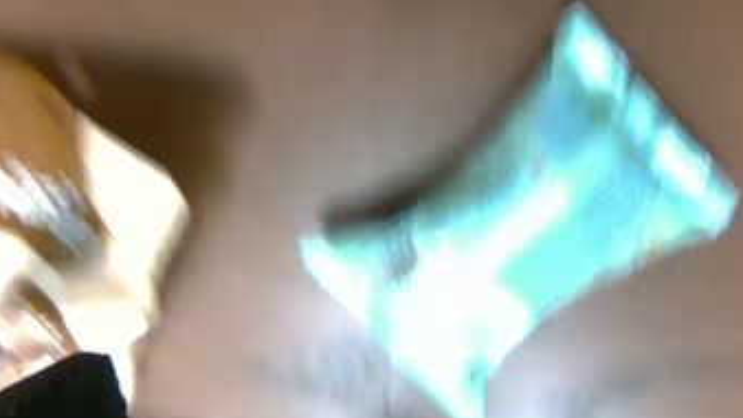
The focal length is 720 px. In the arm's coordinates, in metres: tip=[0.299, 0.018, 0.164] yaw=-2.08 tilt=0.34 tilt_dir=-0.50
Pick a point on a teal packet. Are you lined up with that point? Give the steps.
Teal packet: pixel (592, 188)
Spot straight below the gripper: (456, 189)
Gap right in the picture ≈ 0.045 m
Gap up in the picture ≈ 0.003 m
Picture right, in the arm's axes = (cos(yaw), sin(yaw)) = (cos(-2.08), sin(-2.08)) = (-0.487, -0.873)
Picture up, in the arm's axes = (-sin(yaw), cos(yaw)) = (0.873, -0.487)
Move = gap right · picture right + gap up · picture up = 0.045 · (-0.487, -0.873) + 0.003 · (0.873, -0.487) = (-0.019, -0.041) m
Target = tip + move = (0.299, 0.018) + (-0.019, -0.041) = (0.280, -0.023) m
Distance to move = √((-0.019)² + (-0.041)²) = 0.045 m
Lined up (within 0.02 m)? 0.045 ≥ 0.02, so no
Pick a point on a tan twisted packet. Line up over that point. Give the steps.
Tan twisted packet: pixel (16, 216)
Spot straight below the gripper: (456, 189)
Gap right in the picture ≈ -0.162 m
Gap up in the picture ≈ -0.015 m
Picture right, in the arm's axes = (cos(yaw), sin(yaw)) = (cos(-2.08), sin(-2.08)) = (-0.487, -0.873)
Picture up, in the arm's axes = (-sin(yaw), cos(yaw)) = (0.873, -0.487)
Move = gap right · picture right + gap up · picture up = -0.162 · (-0.487, -0.873) + (-0.015) · (0.873, -0.487) = (0.066, 0.149) m
Target = tip + move = (0.299, 0.018) + (0.066, 0.149) = (0.365, 0.167) m
Distance to move = √(0.066² + 0.149²) = 0.163 m
Lined up before moving (within 0.02 m)? 0.163 ≥ 0.02, so no
